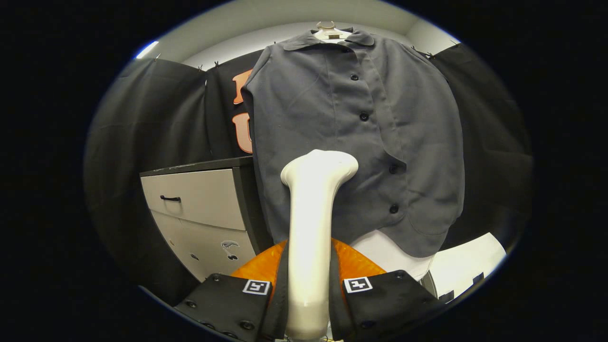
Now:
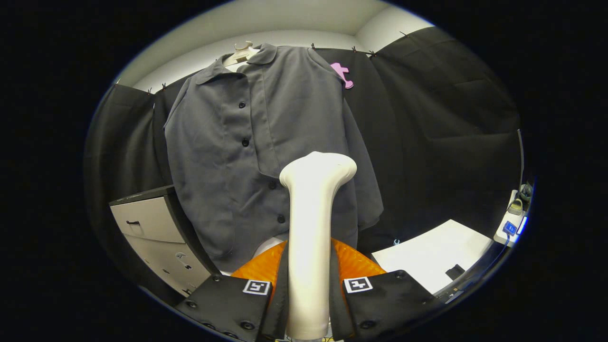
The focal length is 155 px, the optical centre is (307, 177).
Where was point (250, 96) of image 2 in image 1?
[362, 71]
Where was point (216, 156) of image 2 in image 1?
[323, 125]
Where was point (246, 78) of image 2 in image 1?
[353, 53]
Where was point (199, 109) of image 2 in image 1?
[296, 74]
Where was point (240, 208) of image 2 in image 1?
[346, 193]
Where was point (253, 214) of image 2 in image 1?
[361, 201]
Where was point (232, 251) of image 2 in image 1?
hidden
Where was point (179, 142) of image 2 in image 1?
[268, 104]
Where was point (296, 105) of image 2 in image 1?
[412, 91]
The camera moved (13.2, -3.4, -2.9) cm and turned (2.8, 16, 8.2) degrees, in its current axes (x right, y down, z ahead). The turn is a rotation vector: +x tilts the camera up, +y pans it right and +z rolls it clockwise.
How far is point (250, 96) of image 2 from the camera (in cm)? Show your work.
Same point in image 1: (362, 71)
Lens distortion: too large to triangulate
Depth by eye ≈ 27.9 cm
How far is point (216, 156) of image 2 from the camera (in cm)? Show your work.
Same point in image 1: (323, 125)
Lens distortion: too large to triangulate
Depth by eye ≈ 27.8 cm
